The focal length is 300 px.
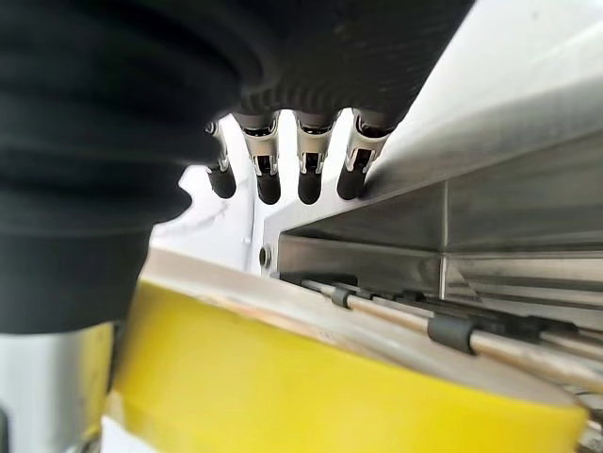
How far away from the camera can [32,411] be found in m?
0.07

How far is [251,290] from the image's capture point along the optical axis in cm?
11.7

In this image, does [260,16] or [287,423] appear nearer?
[260,16]

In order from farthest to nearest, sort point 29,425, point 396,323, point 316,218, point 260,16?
point 316,218 → point 396,323 → point 29,425 → point 260,16

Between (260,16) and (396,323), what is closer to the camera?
(260,16)

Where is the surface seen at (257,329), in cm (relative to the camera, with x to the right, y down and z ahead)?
(-0.8, 2.5, 8.4)

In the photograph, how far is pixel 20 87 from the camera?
0.139 feet

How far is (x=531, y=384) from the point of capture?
0.07m

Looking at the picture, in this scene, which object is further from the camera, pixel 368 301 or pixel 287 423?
pixel 368 301

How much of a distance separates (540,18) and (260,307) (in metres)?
0.15

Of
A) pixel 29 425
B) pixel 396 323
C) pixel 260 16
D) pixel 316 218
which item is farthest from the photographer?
pixel 316 218

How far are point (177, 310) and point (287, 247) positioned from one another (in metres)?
0.14

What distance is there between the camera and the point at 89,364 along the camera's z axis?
79 millimetres

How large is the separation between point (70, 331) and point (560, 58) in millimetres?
150

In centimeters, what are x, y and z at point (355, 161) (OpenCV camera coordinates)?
(3.0, -3.4, 13.0)

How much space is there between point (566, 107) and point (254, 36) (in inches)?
3.41

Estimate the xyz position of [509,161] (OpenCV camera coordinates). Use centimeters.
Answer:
(7.1, -2.5, 9.6)

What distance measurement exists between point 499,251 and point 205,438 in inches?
8.63

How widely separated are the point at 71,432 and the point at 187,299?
4.5 centimetres

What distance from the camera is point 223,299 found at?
10.1 centimetres

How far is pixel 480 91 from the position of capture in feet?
0.36

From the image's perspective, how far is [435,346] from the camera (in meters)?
0.09

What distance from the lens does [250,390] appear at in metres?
0.08
